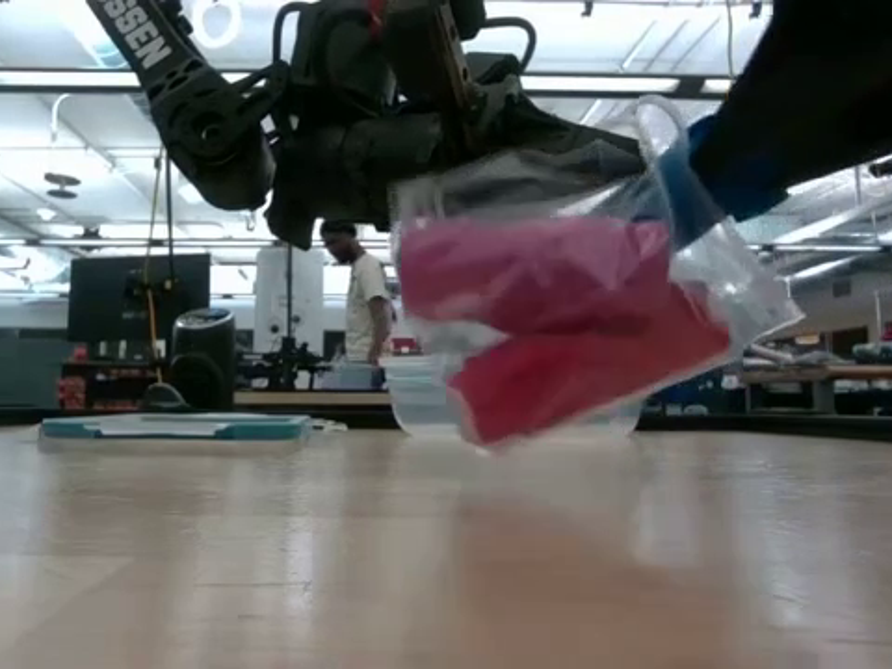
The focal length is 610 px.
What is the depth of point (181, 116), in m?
0.343
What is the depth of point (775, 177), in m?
0.272
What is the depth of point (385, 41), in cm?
25.3
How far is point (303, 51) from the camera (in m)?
0.377
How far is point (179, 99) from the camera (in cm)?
35.2
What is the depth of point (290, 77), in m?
0.354
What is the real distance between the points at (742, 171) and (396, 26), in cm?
17.4
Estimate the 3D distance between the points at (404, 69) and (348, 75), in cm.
10.6
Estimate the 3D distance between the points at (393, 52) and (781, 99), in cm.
15.0
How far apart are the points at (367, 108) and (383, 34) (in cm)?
12.2
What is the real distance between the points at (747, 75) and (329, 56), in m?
0.220
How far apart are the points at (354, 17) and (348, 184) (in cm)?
10.6
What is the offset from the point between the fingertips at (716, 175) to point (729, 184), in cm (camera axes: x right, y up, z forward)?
1.4, -0.1, 1.4
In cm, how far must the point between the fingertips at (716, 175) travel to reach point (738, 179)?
2.1
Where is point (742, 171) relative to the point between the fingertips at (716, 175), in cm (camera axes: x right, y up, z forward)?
1.9, 0.5, 1.1
